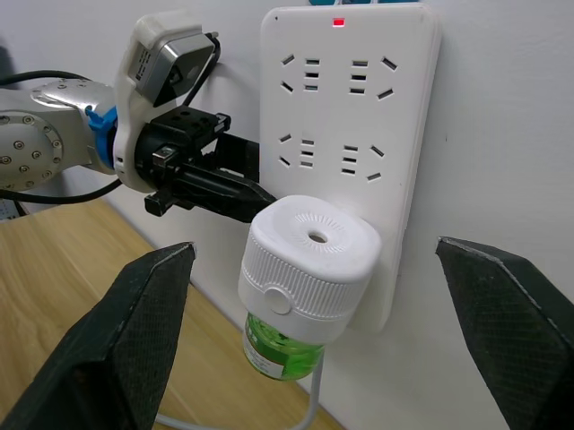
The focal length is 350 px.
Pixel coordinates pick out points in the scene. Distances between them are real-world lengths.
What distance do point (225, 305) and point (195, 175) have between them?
27.5cm

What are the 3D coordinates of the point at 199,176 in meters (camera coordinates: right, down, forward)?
(-0.056, -0.026, 0.229)

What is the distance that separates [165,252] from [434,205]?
0.558ft

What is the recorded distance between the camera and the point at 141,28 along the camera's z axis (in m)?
0.180

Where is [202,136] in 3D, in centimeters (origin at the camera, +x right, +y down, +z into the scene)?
(-5.7, -5.4, 23.8)

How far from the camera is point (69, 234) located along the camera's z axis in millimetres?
552

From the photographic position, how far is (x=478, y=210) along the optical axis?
0.195 metres

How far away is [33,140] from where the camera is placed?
230mm

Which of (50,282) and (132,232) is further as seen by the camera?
(132,232)

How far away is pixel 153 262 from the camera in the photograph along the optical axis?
8.1 cm

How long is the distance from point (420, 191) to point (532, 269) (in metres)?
0.143

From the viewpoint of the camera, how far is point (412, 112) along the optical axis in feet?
0.586

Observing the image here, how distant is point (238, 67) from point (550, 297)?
276 millimetres

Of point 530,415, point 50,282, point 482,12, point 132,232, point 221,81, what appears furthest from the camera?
point 132,232

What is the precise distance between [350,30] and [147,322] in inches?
6.64

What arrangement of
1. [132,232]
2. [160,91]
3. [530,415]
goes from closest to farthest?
[530,415]
[160,91]
[132,232]

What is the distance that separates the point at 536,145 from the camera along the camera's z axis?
6.63 inches

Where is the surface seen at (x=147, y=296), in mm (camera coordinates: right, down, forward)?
(-28, 16, 71)

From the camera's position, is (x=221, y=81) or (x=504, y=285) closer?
(x=504, y=285)

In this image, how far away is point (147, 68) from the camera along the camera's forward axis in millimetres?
194

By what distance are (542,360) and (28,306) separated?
529 millimetres

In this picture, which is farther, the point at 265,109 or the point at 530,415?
the point at 265,109

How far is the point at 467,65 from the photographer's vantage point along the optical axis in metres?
0.174
